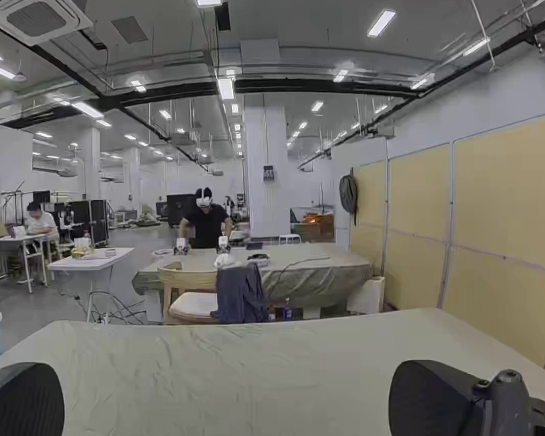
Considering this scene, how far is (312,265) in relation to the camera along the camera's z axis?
2.35m

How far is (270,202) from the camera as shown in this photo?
704.9 centimetres

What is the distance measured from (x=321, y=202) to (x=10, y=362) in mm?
7361

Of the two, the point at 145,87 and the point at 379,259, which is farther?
the point at 145,87

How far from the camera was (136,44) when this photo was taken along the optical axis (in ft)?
19.47

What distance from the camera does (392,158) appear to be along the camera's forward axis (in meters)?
2.56

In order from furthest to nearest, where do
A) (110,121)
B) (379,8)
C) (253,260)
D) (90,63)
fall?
(110,121) → (90,63) → (379,8) → (253,260)

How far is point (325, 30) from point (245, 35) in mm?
2061

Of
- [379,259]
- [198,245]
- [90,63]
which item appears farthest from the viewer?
[90,63]

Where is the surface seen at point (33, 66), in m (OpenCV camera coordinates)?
(-6.044, -4.106, 5.084)

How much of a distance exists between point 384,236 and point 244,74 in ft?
18.20

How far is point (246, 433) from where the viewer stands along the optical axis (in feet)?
1.93

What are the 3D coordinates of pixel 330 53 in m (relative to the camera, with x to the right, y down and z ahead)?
(1.768, -4.623, 7.324)

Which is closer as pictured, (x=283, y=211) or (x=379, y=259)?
(x=379, y=259)

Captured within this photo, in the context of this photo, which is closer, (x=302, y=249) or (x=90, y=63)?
(x=302, y=249)

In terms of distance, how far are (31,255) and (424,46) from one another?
989.4cm

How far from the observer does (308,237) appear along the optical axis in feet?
22.47

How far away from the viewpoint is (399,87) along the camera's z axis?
21.614ft

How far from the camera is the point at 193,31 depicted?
19.045 ft

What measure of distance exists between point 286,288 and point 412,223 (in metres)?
1.15

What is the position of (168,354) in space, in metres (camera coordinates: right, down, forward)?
(-0.381, 0.520, 0.969)

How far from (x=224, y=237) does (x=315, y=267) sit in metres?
1.27

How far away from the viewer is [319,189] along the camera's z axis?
7639 millimetres
